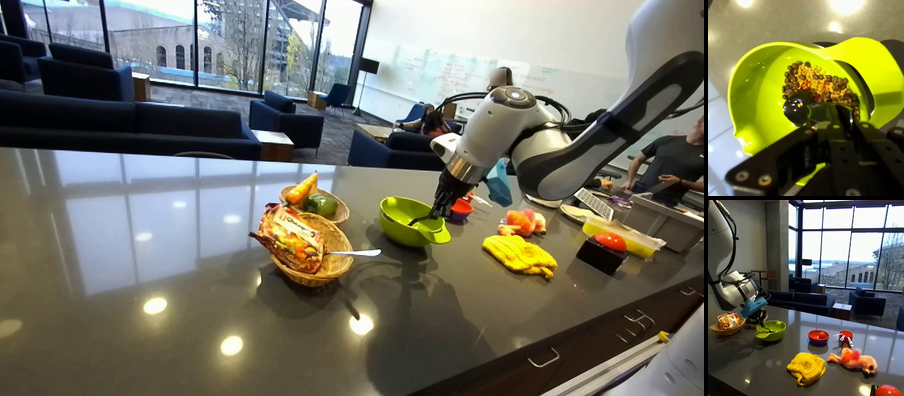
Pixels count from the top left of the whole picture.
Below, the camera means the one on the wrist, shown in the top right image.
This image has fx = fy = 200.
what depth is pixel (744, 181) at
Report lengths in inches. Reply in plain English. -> 3.2 inches from the camera.
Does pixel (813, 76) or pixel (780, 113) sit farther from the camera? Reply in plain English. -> It's pixel (780, 113).
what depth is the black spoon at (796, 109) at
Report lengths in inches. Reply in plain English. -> About 10.9 inches from the camera.
